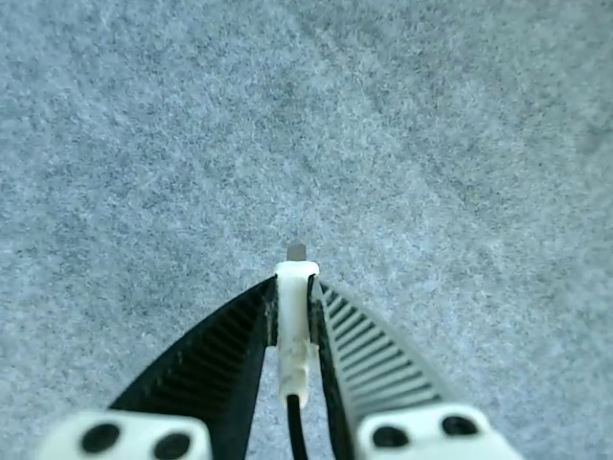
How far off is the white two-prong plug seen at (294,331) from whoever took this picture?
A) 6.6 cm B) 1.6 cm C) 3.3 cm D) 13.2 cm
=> D)
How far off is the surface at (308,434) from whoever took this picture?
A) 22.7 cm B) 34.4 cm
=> A)
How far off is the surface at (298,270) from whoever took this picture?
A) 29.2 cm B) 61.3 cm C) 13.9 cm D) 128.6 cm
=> C)
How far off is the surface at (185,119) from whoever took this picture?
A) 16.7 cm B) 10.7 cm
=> A)
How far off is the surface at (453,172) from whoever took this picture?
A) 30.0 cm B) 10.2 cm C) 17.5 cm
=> C)
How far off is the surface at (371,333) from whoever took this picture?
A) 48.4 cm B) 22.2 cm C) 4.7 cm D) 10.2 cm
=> D)
